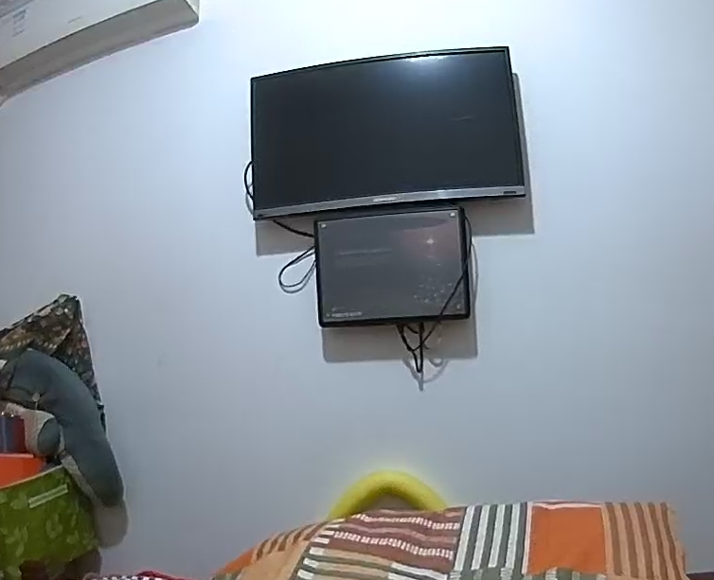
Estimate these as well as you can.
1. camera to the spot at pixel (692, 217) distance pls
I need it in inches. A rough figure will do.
I'd say 56 inches.
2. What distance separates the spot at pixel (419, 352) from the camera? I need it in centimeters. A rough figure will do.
Estimated at 155 centimeters.
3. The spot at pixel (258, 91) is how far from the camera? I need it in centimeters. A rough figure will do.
I'd estimate 163 centimeters.
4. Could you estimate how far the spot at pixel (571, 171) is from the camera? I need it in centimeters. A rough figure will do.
I'd estimate 151 centimeters.
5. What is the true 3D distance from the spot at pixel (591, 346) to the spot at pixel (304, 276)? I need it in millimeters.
Close to 799 millimeters.
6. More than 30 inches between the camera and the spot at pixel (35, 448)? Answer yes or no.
Yes.
